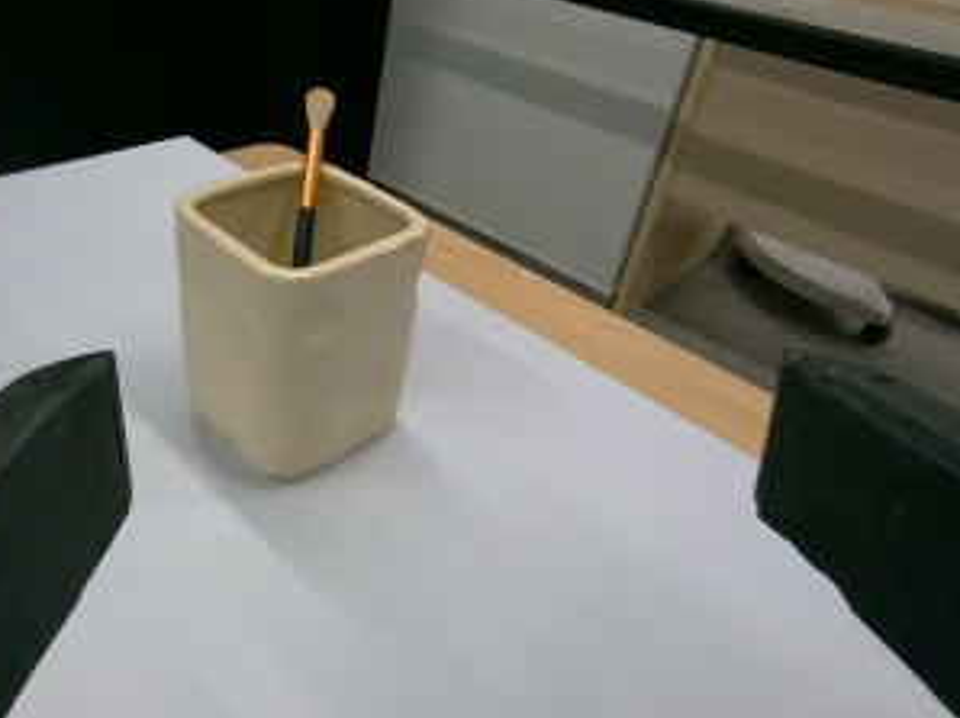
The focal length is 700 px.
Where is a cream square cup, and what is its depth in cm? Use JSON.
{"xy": [294, 330], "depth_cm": 24.8}
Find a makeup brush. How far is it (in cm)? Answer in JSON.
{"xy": [320, 104], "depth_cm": 30.2}
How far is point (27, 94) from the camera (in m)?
1.07
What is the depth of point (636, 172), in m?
1.41
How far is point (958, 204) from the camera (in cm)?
107.3
